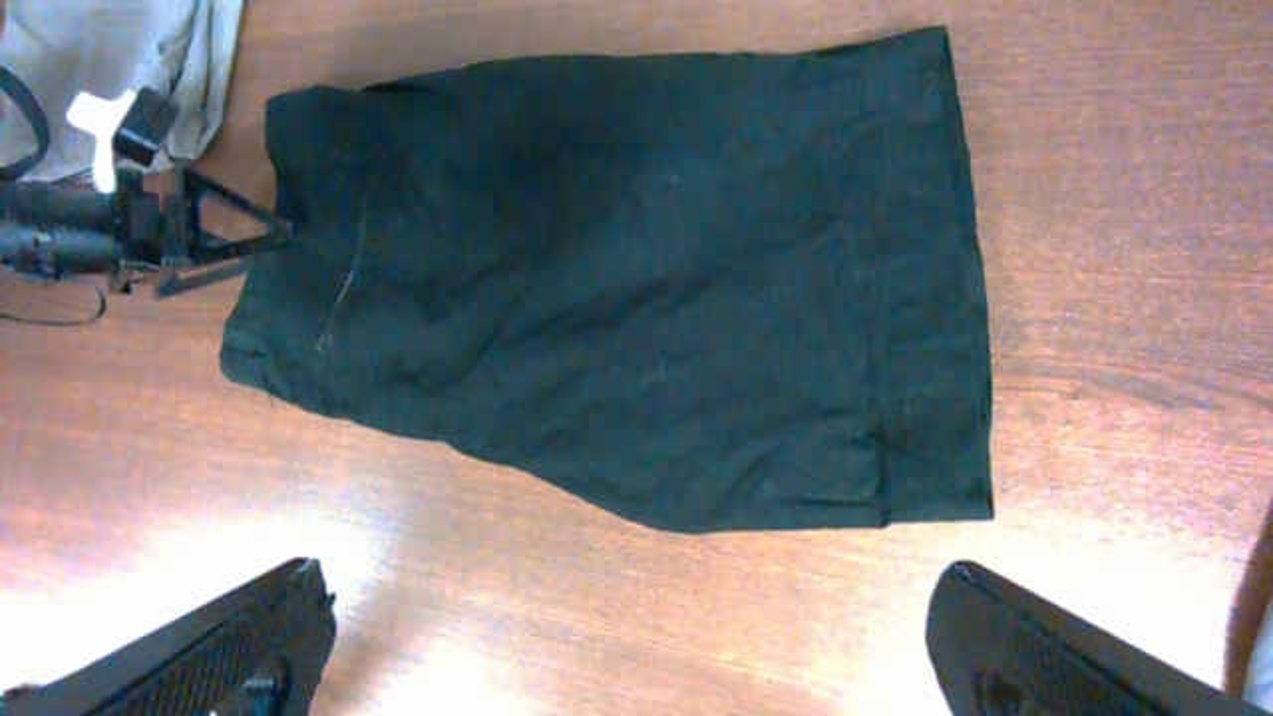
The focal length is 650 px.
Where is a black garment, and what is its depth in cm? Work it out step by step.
Pixel: (625, 285)
Endpoints: (232, 317), (981, 272)
Apparent size = sqrt((981 - 232)^2 + (317 - 272)^2) = 750 px
Physical size: about 53.8 cm
Depth = focal length * physical size / apparent size = 650 * 53.8 / 750 = 46.6 cm
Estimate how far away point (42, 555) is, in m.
0.564
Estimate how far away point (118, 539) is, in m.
0.542
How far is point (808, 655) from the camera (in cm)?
36.9
